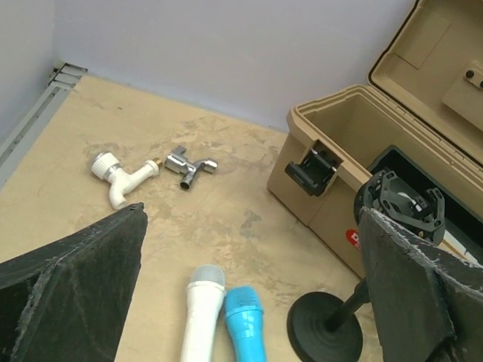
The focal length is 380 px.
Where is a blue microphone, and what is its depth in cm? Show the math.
Position in the image: (243, 301)
Opposite edges: (227, 325), (263, 323)
Size in the image = sqrt((263 - 227)^2 + (325 - 323)^2) = 36 px
Actual size: about 4.2 cm
Distance = focal length * actual size / size in the image = 380 * 4.2 / 36 = 44.3 cm
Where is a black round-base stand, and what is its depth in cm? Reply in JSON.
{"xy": [324, 328], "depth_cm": 50.9}
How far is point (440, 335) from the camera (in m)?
0.079
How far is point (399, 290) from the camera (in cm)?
10.2
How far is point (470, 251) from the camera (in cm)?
65.0
